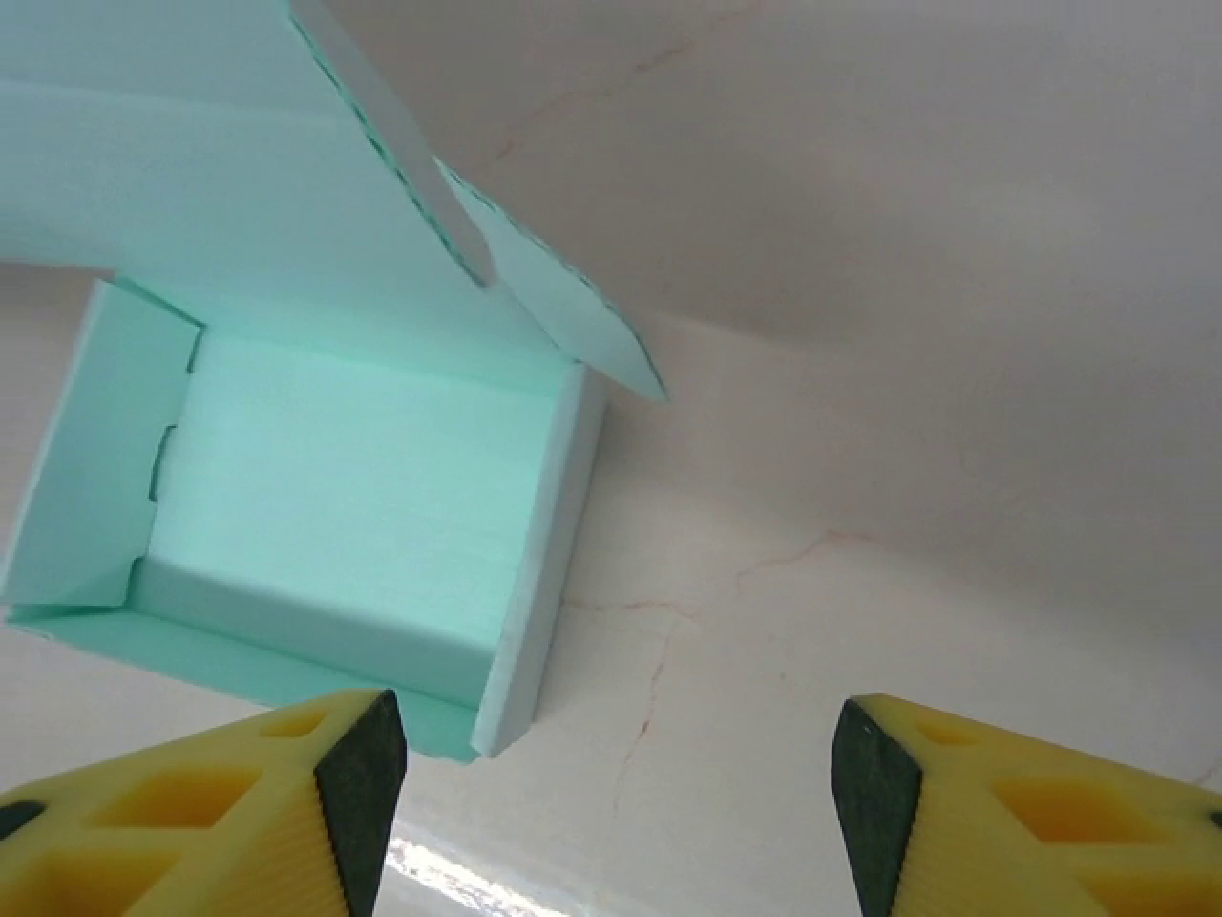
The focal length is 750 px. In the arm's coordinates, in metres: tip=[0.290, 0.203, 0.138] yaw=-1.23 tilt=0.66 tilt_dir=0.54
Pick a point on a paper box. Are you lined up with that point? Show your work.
Paper box: pixel (312, 476)
Spot straight below the gripper: (683, 652)
Offset right in the image ≈ -0.120 m
Offset up in the image ≈ 0.054 m
Image right, in the arm's axes = (cos(yaw), sin(yaw)) = (cos(-1.23), sin(-1.23)) = (0.334, -0.942)
Image up, in the arm's axes = (-sin(yaw), cos(yaw)) = (0.942, 0.334)
Move = offset right × image right + offset up × image up = -0.120 × (0.334, -0.942) + 0.054 × (0.942, 0.334) = (0.011, 0.131) m
New position = tip + move = (0.290, 0.203) + (0.011, 0.131) = (0.301, 0.334) m
Distance to move = √(0.011² + 0.131²) = 0.131 m
Lined up (within 0.02 m)? 0.131 ≥ 0.02, so no
